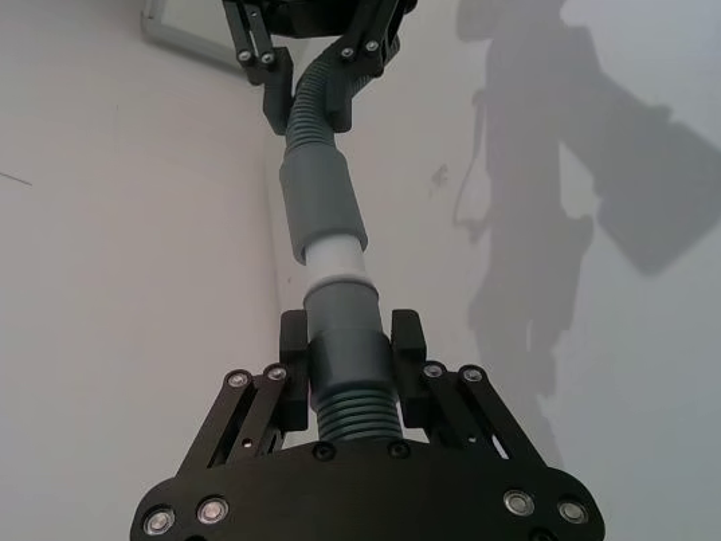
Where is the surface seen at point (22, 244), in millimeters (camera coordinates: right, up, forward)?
(-353, 26, 529)

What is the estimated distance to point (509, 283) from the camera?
0.31 meters

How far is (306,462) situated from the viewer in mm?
110

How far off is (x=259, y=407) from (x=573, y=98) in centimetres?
28.6

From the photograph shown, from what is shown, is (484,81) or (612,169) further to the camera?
(484,81)

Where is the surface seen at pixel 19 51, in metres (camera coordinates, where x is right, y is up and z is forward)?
(-0.457, 0.293, 0.676)

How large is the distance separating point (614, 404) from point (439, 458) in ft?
0.51

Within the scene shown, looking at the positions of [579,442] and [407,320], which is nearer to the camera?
[407,320]

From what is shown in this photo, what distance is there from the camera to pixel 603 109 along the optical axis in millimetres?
308

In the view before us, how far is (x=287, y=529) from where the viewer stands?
93 millimetres

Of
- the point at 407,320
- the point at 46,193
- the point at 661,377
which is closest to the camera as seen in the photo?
the point at 407,320

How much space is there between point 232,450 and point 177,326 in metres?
0.50

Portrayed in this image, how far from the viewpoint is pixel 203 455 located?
120 mm

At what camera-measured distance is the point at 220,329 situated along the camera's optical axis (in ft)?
2.03

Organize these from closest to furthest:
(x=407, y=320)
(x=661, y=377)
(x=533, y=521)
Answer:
(x=533, y=521)
(x=407, y=320)
(x=661, y=377)

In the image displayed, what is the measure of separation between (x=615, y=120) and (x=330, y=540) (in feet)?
0.93

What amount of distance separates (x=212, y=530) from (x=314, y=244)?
0.10m

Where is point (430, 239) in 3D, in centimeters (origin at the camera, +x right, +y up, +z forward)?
(5.2, 2.3, 39.9)

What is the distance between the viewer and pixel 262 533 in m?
0.09

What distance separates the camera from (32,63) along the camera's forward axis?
67.7 centimetres

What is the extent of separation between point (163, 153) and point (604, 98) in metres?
0.59

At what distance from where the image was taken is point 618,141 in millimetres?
291

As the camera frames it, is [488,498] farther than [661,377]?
No
